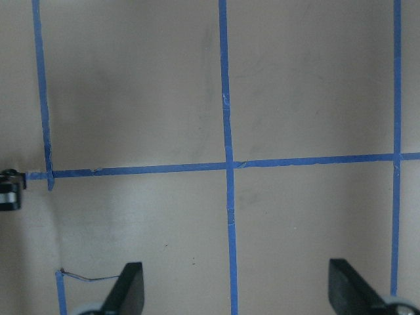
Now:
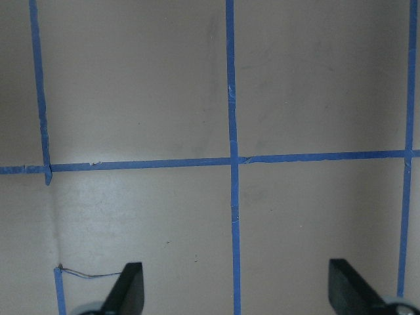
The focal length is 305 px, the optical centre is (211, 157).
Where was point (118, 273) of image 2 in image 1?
[117, 276]
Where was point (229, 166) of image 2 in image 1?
[224, 170]
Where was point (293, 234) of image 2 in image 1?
[287, 236]
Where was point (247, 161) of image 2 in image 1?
[242, 166]
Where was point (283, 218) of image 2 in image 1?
[278, 221]
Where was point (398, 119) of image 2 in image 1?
[386, 124]
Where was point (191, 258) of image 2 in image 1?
[189, 260]
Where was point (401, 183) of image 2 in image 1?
[391, 185]
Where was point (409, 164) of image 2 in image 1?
[398, 167]
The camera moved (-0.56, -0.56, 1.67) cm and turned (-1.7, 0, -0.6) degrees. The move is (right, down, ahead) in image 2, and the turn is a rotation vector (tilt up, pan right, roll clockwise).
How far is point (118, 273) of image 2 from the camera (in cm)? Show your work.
Same point in image 1: (117, 276)
Lens distortion: small
Without the rotation = (117, 276) rotated by (1.7, 0, 0.6) degrees = (117, 265)
Shift in y = 265 - 273 = -8 px, too small to triangulate
Depth by eye ≈ 42.4 cm
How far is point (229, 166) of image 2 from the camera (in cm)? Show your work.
Same point in image 1: (224, 170)
Lens distortion: small
Without the rotation = (224, 170) rotated by (1.7, 0, 0.6) degrees = (224, 161)
Shift in x = 224 - 229 = -5 px, too small to triangulate
Depth by eye ≈ 41.0 cm
